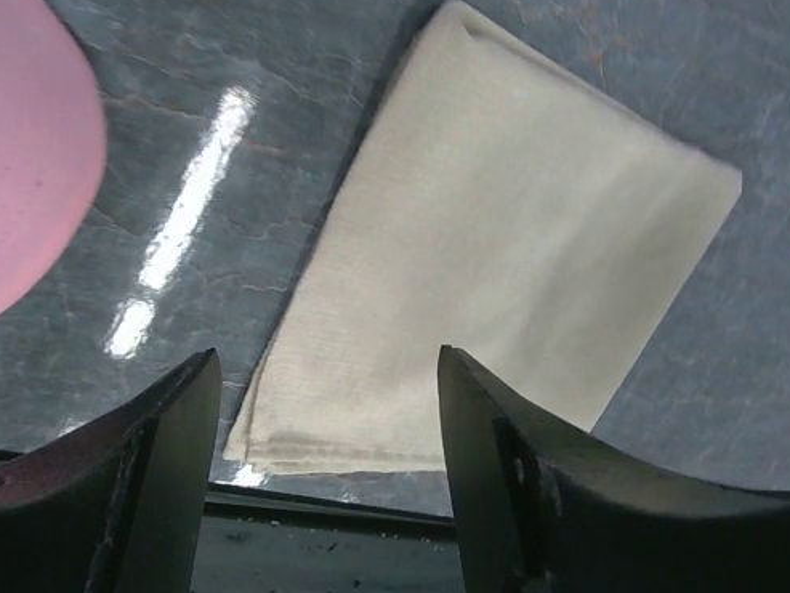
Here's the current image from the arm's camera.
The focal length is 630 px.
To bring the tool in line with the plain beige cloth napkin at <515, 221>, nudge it right.
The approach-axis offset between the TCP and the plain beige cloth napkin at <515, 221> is 16.6 centimeters.
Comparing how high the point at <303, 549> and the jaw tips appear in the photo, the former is lower.
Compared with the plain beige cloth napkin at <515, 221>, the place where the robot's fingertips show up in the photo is lower.
